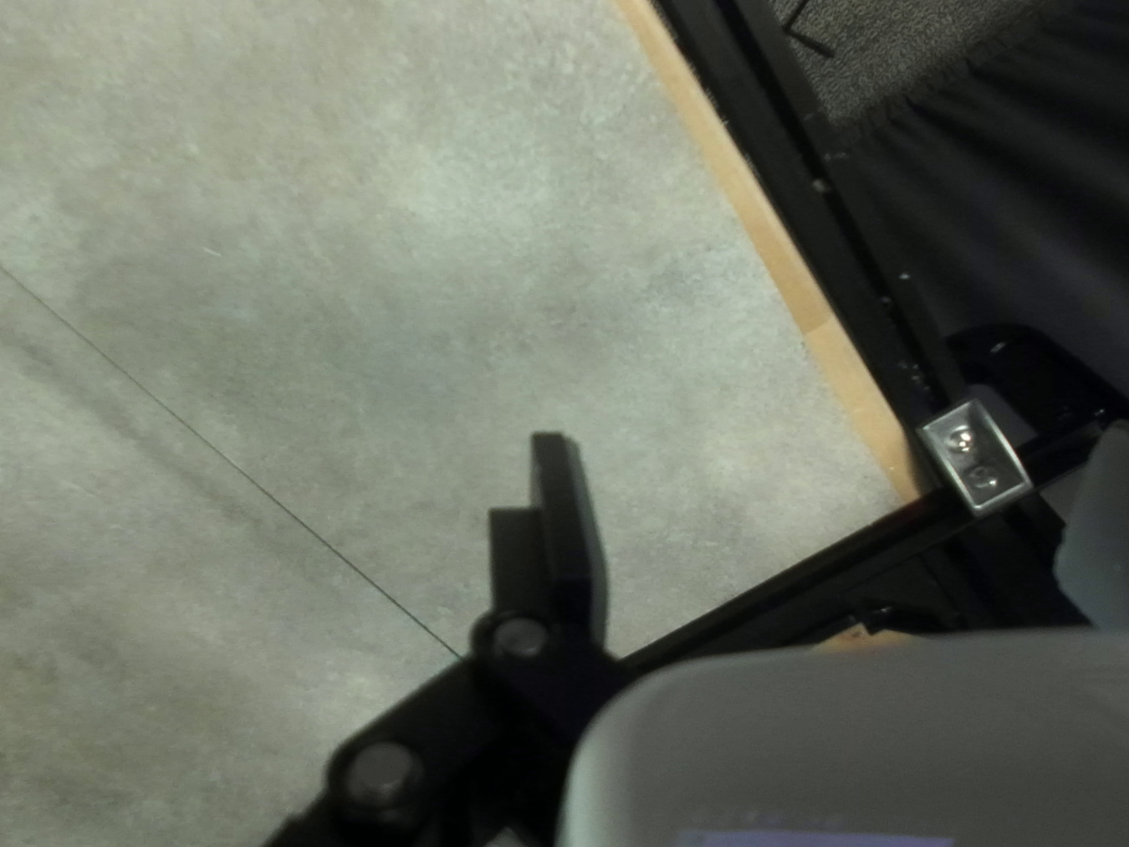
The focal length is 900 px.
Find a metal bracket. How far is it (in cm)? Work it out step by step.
Pixel: (962, 437)
Edges: (945, 411), (1006, 503)
Apparent size = sqrt((1006 - 945)^2 + (503 - 411)^2) = 110 px
True size: about 3.4 cm
Distance = focal length * true size / apparent size = 900 * 3.4 / 110 = 27.8 cm
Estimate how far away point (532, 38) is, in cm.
21.4
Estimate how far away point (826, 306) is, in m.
0.261
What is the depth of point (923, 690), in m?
0.077
